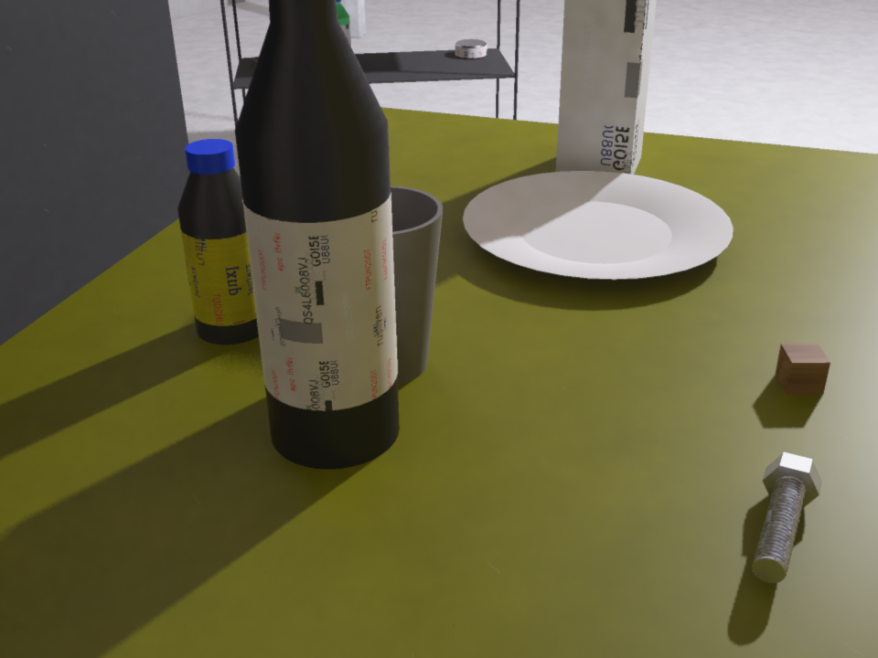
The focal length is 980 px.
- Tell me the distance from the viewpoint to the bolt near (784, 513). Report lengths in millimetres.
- 484 mm.
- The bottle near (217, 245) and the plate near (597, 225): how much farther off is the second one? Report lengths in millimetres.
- 193 mm.
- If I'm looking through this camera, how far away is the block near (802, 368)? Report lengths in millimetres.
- 600 mm.
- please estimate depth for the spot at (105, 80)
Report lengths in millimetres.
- 1079 mm.
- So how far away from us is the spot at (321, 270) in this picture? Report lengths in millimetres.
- 488 mm.
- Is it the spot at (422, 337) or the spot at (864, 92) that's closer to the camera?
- The spot at (422, 337).
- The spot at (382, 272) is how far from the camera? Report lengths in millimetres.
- 510 mm.
